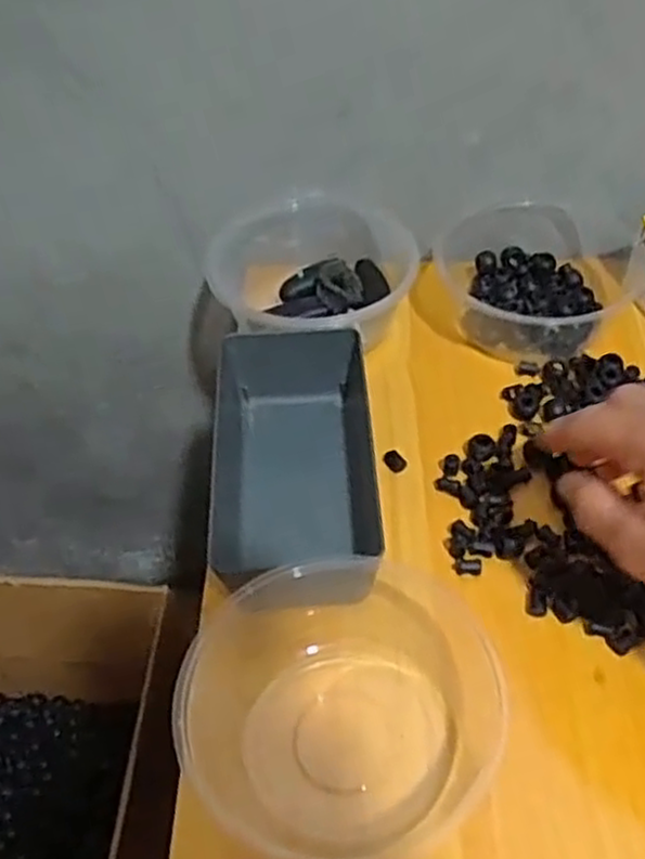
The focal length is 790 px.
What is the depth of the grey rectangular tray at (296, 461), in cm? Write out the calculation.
Opposite edges: (295, 331), (295, 565)
Actual span ≈ 14.2 cm
Apparent span = 565 - 331 = 234 px
Distance = focal length × actual span / apparent span = 790 × 14.2 / 234 = 47.9 cm
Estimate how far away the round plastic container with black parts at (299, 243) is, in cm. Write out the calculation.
Opposite edges: (203, 266), (419, 266)
Actual span ≈ 15.9 cm
Apparent span = 419 - 203 = 216 px
Distance = focal length × actual span / apparent span = 790 × 15.9 / 216 = 58.2 cm
